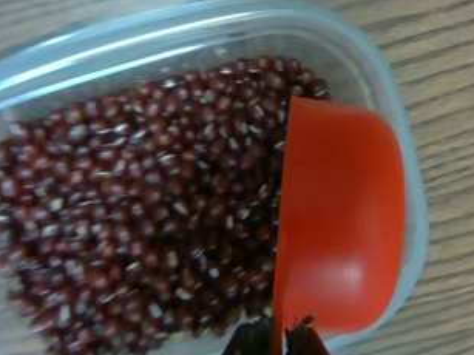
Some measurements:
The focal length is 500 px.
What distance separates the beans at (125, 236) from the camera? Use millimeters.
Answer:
178 mm
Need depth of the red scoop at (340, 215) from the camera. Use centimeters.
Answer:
11.4 cm
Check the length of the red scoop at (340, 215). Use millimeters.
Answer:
58 mm
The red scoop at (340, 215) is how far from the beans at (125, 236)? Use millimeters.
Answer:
95 mm
